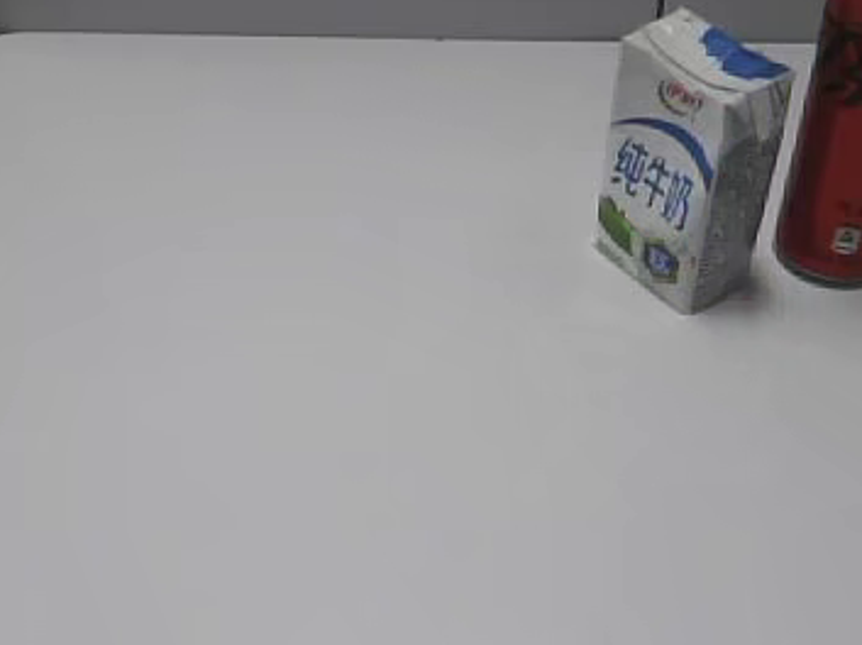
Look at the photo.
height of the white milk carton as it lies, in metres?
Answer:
0.108 m
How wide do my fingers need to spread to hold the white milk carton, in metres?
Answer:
0.066 m
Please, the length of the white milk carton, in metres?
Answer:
0.108 m
